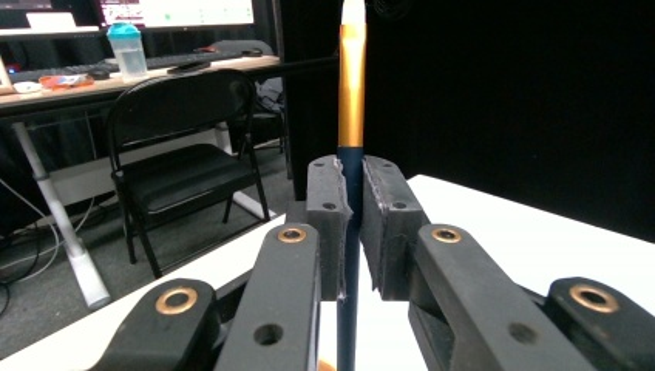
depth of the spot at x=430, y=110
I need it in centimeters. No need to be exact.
approx. 108 cm

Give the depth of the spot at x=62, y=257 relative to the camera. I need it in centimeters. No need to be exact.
approx. 144 cm

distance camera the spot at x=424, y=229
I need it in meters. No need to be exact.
approx. 0.08 m

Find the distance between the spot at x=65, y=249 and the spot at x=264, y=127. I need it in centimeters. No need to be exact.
approx. 126 cm

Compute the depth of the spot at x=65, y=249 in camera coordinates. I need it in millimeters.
approx. 1388 mm

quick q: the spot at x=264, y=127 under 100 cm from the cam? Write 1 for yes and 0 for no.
0

